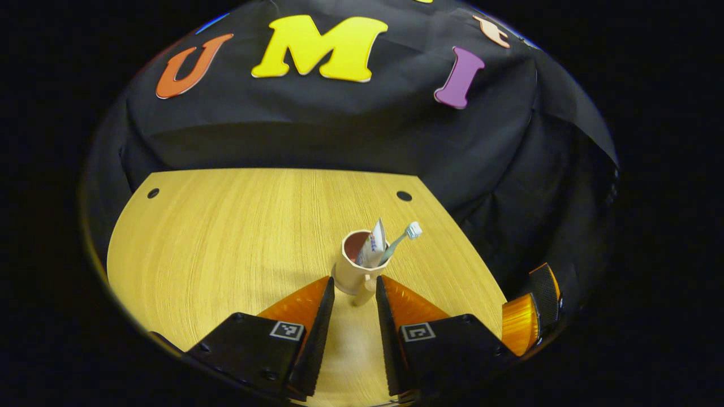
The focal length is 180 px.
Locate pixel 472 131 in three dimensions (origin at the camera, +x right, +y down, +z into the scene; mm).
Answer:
(316, -245, 393)

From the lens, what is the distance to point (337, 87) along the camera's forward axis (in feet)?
0.91

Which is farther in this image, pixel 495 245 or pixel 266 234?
pixel 495 245

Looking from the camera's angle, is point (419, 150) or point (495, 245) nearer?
point (419, 150)

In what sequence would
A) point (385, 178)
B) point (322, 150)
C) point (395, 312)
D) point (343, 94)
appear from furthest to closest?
point (385, 178), point (322, 150), point (343, 94), point (395, 312)

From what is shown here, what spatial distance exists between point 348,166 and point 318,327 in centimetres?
40.6

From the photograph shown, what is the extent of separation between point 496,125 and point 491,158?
0.401 ft

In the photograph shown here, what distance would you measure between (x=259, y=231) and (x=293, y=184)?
15.5cm

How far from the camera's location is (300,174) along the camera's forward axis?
1.398 ft

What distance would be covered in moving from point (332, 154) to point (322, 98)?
151 mm

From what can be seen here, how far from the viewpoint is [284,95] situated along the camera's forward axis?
0.850 feet

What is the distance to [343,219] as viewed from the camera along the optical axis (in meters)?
0.36

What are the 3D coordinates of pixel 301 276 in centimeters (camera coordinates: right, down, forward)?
(-9.2, 12.1, 25.6)

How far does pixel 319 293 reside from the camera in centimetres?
11.2

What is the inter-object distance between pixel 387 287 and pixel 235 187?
0.40 m

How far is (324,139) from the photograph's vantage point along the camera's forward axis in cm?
35.7

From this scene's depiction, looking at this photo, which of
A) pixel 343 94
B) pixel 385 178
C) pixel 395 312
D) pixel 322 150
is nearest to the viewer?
pixel 395 312

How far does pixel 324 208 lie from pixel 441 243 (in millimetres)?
271

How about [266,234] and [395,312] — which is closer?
[395,312]

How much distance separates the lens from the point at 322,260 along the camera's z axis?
0.942 ft

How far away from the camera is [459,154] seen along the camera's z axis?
0.44 m

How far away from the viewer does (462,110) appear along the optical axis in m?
0.37

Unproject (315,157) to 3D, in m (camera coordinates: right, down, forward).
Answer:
(-0.100, -0.133, 0.393)
